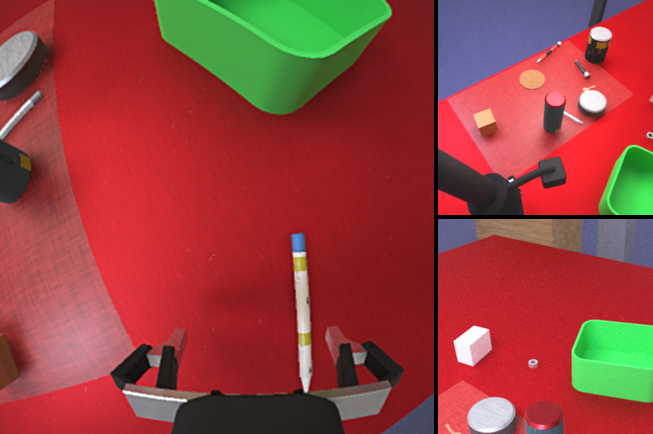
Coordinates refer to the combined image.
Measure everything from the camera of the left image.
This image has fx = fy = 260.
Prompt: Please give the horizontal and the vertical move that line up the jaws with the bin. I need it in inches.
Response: right by 0.2 inches; up by 6.9 inches

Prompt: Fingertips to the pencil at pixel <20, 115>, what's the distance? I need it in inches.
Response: ~12.0 inches

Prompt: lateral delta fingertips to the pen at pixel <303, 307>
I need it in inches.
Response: right by 1.4 inches

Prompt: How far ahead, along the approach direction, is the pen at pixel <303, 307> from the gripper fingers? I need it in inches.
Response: ~1.6 inches

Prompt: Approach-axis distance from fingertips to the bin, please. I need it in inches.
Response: ~1.9 inches

